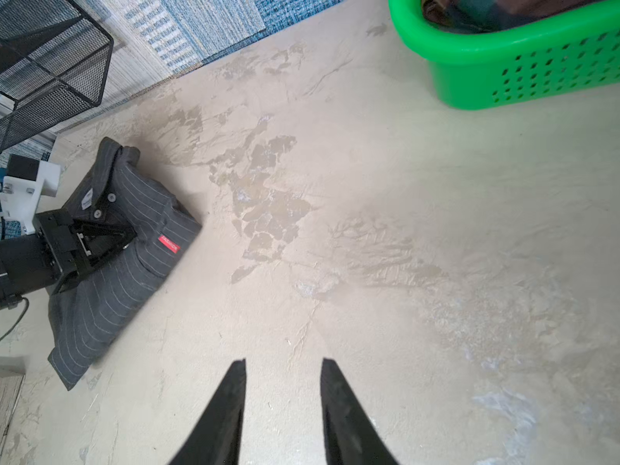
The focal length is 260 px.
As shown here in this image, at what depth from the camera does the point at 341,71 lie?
311mm

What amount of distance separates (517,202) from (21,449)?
2.091 feet

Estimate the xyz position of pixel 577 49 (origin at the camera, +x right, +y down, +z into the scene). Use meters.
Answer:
(0.157, -0.102, 0.171)

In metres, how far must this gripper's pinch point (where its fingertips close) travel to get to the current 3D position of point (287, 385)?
0.159

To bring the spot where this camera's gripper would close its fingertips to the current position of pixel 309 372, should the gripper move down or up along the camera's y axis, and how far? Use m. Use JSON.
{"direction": "down", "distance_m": 0.064}

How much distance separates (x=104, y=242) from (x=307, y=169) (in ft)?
0.896

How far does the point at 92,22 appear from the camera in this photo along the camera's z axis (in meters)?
0.362

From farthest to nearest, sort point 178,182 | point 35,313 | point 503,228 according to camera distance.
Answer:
1. point 35,313
2. point 178,182
3. point 503,228

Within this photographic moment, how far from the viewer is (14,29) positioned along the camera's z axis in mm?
372

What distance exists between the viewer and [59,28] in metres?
0.340

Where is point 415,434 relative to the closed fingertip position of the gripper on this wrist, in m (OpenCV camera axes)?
(0.084, 0.085, 0.101)

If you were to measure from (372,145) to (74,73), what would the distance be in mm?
532

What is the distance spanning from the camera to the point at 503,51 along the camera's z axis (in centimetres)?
15.2

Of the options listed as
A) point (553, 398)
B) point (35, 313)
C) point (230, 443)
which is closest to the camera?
point (230, 443)

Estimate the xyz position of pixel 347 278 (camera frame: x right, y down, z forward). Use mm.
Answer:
(32, 39, 242)

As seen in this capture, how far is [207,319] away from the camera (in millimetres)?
279

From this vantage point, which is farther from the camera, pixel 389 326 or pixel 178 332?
pixel 178 332

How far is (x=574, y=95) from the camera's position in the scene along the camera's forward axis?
0.224 metres

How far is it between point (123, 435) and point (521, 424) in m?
0.367

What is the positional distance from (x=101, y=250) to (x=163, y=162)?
15.1cm

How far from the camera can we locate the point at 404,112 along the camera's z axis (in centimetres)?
26.9

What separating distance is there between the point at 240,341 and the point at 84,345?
211 millimetres

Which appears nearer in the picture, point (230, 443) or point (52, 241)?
point (230, 443)

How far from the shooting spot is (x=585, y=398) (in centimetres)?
17.6

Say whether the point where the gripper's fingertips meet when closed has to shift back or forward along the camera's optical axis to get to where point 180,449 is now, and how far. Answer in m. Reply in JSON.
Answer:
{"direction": "back", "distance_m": 0.038}

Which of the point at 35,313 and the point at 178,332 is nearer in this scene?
the point at 178,332

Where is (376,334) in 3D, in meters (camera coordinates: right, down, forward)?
(0.052, 0.078, 0.221)
